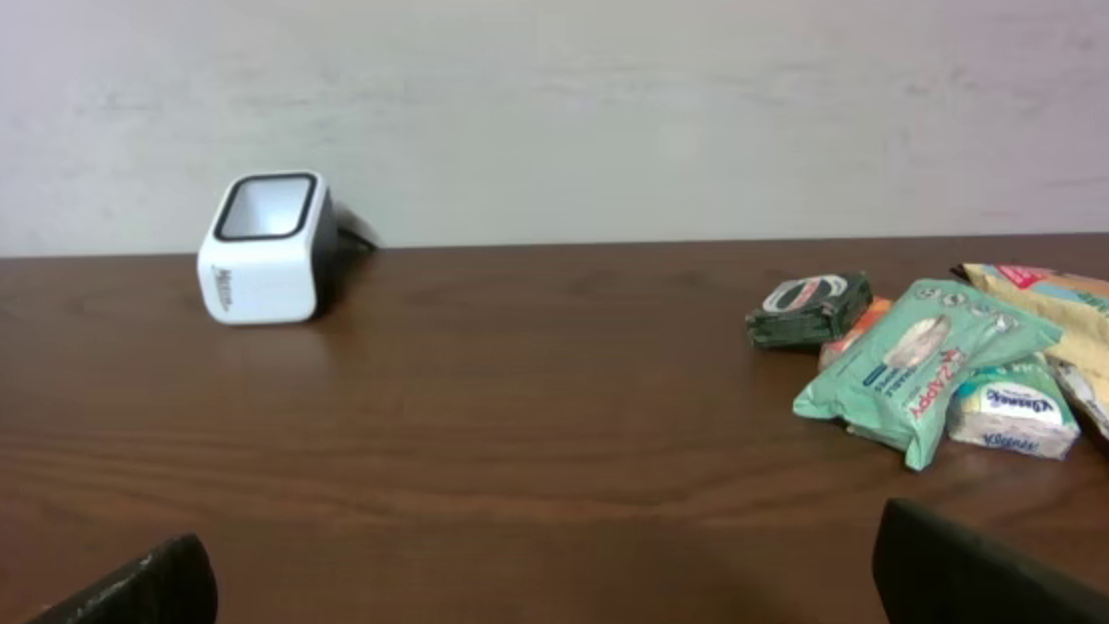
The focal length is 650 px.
- Which is nearer to us in this shot, the small dark packet at (810, 309) or the green packet at (922, 363)?
- The green packet.
- please estimate depth for the white-and-red bag
Report lengths in centimetres. No need to be exact.
- Roughly 37 cm.
- From where this photo was taken, how far away is the white barcode scanner? Report lengths in centimetres. No need to be exact.
- Roughly 48 cm.
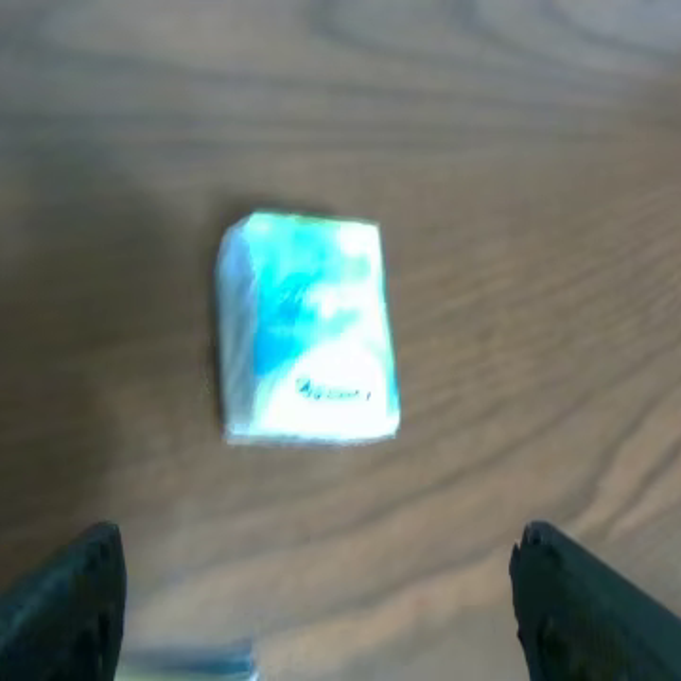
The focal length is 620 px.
- please estimate depth for the packet
Report lengths in centimetres. No need to be exact.
- Roughly 18 cm.
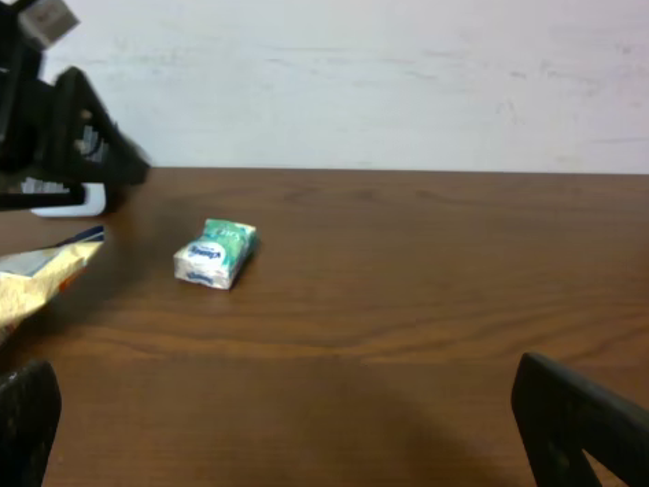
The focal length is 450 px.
- please estimate depth for the packet
Report lengths in centimetres. No need to be exact.
- Roughly 37 cm.
